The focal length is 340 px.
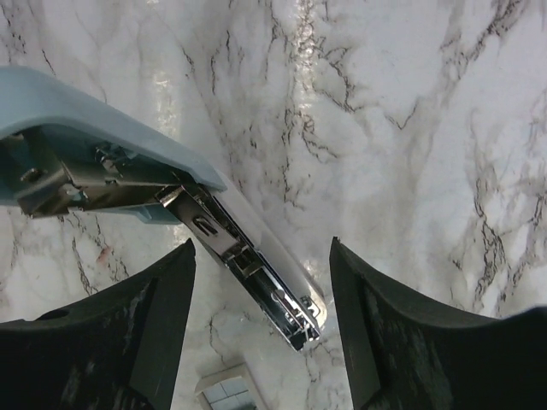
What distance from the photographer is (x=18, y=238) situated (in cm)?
17.9

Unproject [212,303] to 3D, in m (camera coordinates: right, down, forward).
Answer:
(-0.036, 0.055, 0.189)

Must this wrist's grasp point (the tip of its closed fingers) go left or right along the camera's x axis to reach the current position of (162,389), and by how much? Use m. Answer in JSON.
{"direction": "left", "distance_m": 0.030}

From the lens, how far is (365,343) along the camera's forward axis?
91 mm

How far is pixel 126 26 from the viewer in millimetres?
157

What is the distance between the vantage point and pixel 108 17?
0.156 m

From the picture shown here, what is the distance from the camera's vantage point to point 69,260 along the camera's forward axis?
0.597 ft

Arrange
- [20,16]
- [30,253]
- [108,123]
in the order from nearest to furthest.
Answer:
[108,123] < [20,16] < [30,253]

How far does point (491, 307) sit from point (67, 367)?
0.212 meters

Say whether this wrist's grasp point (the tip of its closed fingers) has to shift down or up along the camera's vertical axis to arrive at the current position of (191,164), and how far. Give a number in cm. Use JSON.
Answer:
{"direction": "up", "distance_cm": 3.5}

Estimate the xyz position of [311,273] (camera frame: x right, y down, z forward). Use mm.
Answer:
(20, 37, 186)

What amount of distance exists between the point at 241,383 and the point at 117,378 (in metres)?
0.134

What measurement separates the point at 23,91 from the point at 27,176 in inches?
0.66

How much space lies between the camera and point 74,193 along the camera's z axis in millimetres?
72

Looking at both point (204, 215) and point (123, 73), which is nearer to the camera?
point (204, 215)

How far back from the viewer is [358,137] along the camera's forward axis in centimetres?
17.1

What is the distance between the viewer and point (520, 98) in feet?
0.551

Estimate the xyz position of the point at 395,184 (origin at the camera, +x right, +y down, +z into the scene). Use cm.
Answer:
(6.3, -1.2, 17.6)

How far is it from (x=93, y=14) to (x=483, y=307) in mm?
257

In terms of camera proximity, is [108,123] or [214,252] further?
[214,252]

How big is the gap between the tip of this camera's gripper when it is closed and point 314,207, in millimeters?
44

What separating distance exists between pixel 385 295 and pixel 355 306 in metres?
0.019

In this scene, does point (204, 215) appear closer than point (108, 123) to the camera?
No

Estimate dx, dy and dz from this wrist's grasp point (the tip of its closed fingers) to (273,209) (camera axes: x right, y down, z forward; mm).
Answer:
(5, -18, 29)

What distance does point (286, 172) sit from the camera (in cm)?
17.4

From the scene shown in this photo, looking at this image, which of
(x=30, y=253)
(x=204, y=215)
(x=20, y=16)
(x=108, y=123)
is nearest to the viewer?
(x=108, y=123)

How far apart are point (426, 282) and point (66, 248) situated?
0.200 m
